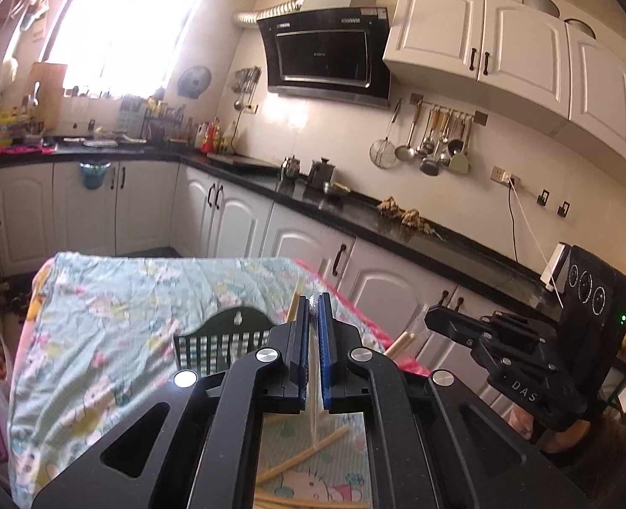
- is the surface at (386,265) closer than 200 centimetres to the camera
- Yes
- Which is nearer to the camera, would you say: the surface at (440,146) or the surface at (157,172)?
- The closer one is the surface at (440,146).
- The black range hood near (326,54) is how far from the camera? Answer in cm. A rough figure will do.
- Somewhere near 116 centimetres.
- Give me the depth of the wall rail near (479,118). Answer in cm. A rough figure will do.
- The camera is 101 centimetres from the wall rail near (479,118).
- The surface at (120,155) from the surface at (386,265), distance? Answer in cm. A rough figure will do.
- They're about 143 centimetres apart.
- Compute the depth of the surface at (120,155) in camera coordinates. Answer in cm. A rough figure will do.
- The camera is 105 centimetres from the surface at (120,155).
